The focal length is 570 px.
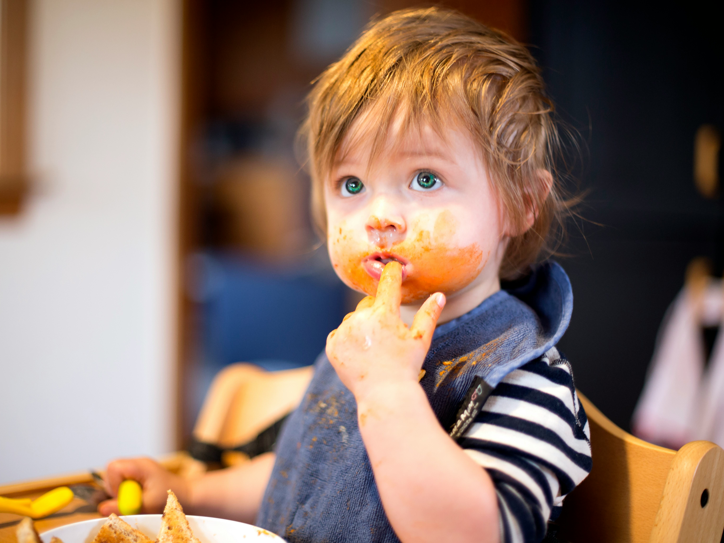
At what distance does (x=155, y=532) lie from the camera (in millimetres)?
442

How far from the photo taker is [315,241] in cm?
242

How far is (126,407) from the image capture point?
5.23ft

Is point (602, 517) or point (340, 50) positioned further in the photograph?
point (340, 50)

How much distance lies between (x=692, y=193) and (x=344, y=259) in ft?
4.18

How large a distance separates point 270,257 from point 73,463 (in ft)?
3.93

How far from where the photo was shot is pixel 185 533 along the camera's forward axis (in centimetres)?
41

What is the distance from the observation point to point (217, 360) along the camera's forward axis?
2.08 metres

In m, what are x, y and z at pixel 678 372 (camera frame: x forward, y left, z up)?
(1.32, -0.72, -0.23)

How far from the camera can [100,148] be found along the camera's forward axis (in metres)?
1.49

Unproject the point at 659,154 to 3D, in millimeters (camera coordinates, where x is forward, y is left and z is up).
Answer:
(1390, -716, 280)

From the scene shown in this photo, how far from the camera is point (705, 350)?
1.43 metres

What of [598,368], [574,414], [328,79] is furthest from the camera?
[598,368]

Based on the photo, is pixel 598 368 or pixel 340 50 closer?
pixel 598 368

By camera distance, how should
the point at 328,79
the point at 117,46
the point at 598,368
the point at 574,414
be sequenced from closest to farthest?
the point at 574,414 < the point at 328,79 < the point at 598,368 < the point at 117,46

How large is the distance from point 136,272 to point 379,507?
1.36 m

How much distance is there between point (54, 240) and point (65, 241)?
0.10 feet

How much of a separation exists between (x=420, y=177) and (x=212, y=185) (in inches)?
81.5

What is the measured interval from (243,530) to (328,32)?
87.9 inches

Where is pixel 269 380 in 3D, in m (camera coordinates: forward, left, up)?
(0.91, 0.15, -0.18)

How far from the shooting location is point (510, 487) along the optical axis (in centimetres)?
40

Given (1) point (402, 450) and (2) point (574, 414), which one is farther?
(2) point (574, 414)

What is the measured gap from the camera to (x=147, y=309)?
167 centimetres
